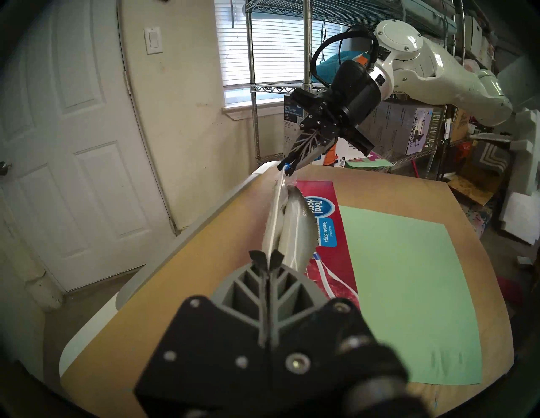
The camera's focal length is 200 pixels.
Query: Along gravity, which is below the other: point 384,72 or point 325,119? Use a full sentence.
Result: The one that's lower is point 325,119.
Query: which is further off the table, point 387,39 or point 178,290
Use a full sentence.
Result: Of point 387,39 and point 178,290, point 387,39 is higher.
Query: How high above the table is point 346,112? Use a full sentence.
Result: Relative to the table, the height of point 346,112 is 0.174 meters.
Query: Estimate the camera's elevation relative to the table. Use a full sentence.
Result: The lens's height over the table is 0.213 meters.
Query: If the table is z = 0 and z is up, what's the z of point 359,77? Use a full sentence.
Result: Measured up from the table, point 359,77 is at 0.219 meters.
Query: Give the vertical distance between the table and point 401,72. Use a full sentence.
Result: Relative to the table, the height of point 401,72 is 0.233 meters.
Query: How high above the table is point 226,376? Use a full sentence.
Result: Point 226,376 is 0.152 meters above the table.
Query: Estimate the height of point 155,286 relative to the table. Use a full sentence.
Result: Point 155,286 is 0.000 meters above the table.
